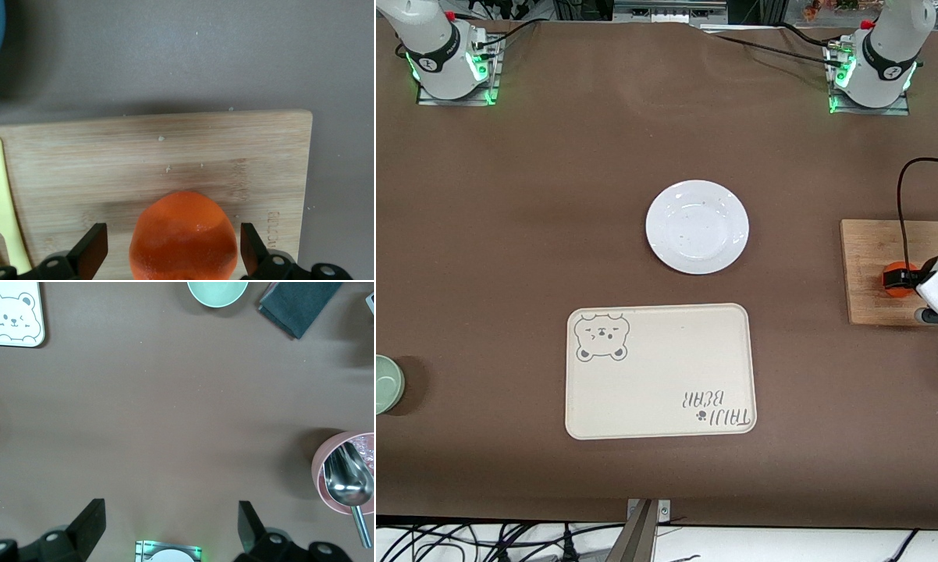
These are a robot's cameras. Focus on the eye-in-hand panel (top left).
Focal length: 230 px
Relative to my fingertips, how far to the side is the orange @ <184, 235>?
Answer:
Right 0.8 cm
Hey, is the hand aimed at the cutting board @ <174, 157> to within about 2 cm?
(A) No (B) Yes
Answer:
(A) No
How far ahead of your fingertips is the cutting board @ <174, 157>, counting only the way the gripper faces?
Answer:
1.2 cm
